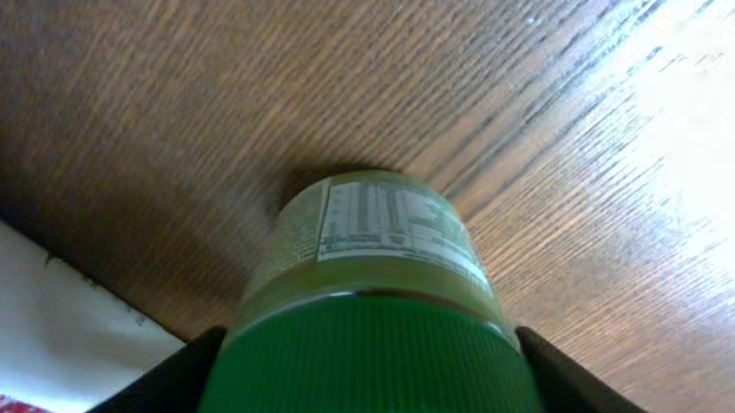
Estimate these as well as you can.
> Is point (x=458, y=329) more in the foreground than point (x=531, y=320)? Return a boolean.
True
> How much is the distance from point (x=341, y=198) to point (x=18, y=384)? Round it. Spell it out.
Ten centimetres
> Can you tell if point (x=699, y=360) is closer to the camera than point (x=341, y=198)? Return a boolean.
False
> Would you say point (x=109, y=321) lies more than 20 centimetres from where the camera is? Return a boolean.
False
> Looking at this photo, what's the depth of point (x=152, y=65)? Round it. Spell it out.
Eleven centimetres
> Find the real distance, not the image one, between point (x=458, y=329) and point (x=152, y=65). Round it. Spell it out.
Eleven centimetres
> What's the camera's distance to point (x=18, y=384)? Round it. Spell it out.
Ten centimetres
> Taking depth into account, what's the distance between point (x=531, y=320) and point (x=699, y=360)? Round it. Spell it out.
Eight centimetres
